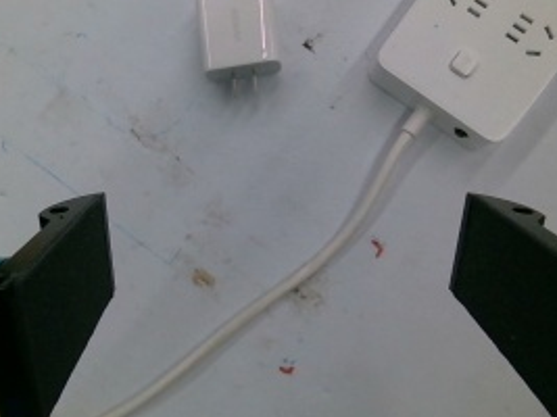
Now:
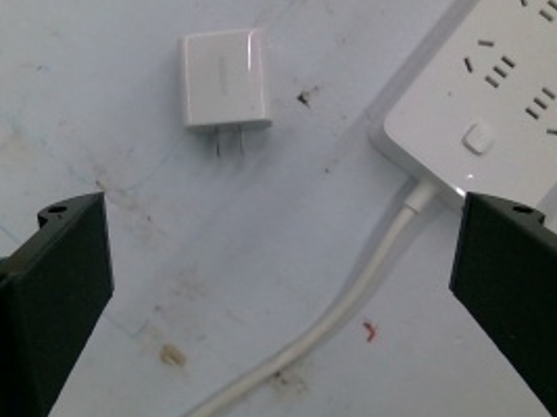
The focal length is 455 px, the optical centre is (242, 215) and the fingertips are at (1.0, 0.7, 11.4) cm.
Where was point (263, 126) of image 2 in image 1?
[274, 69]
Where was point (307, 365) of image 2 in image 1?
[323, 281]
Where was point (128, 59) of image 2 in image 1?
[154, 21]
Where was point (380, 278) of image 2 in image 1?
[385, 200]
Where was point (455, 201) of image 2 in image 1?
[451, 126]
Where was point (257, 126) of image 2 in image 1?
[268, 69]
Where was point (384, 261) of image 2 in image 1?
[388, 183]
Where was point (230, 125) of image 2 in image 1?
[245, 68]
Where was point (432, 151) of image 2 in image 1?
[424, 78]
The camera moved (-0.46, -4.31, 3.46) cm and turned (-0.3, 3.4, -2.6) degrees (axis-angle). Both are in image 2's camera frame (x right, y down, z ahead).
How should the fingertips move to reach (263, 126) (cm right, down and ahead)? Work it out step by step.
Match in image 1: (274, 69)
Lens distortion: small
Without the rotation = (274, 69) rotated by (0.3, -3.4, 2.6) degrees = (254, 68)
Disparity in y = 68 - 126 = -58 px
Pixels from centre = 68 - 215 = -147 px
Depth = (focal length * move down - pixels from centre * move ahead) / disparity = (455 * (-4.31) - (-147) * 3.46) / (-58) = (-1961.05 - (-508.62)) / (-58) = -1452.43 / (-58) = 25.0 cm
Right of the camera = (x - centre x) * depth / focal length = (263 - 242) * 25.0 / 455 = 1.2 cm
Down from the camera = (y - centre y) * depth / focal length = (126 - 215) * 25.0 / 455 = -4.9 cm
From the fingertips = (right, down, depth) - fingertips = (1.2, -4.9, 25.0) - (1.0, 0.7, 11.4) = (0.2, -5.6, 13.6) cm
Between the fingers? no
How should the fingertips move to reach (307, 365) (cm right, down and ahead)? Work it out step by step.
Match in image 1: (323, 281)
Lens distortion: small
Without the rotation = (323, 281) rotated by (0.3, -3.4, 2.6) degrees = (292, 281)
Disparity in y = 281 - 365 = -84 px
Pixels from centre = 281 - 215 = 66 px
Depth = (focal length * move down - pixels from centre * move ahead) / disparity = (455 * (-4.31) - 66 * 3.46) / (-84) = (-1961.05 - 228.36) / (-84) = -2189.41 / (-84) = 26.1 cm
Right of the camera = (x - centre x) * depth / focal length = (307 - 242) * 26.1 / 455 = 3.7 cm
Down from the camera = (y - centre y) * depth / focal length = (365 - 215) * 26.1 / 455 = 8.6 cm
From the fingertips = (right, down, depth) - fingertips = (3.7, 8.6, 26.1) - (1.0, 0.7, 11.4) = (2.7, 7.9, 14.7) cm
Between the fingers? no
